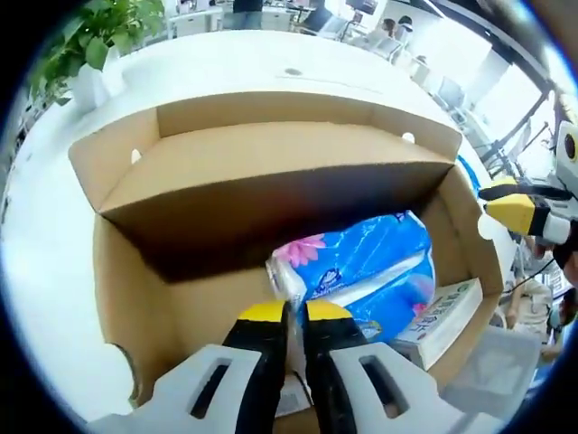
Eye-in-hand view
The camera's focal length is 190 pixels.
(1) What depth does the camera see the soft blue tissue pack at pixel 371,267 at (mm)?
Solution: 126 mm.
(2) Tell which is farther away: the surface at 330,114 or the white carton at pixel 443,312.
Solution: The surface at 330,114.
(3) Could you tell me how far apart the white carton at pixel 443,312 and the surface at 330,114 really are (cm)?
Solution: 25.9 cm.
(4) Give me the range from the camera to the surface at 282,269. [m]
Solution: 0.114 m.
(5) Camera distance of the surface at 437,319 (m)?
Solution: 0.101 m.
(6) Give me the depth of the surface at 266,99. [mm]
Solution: 191 mm.
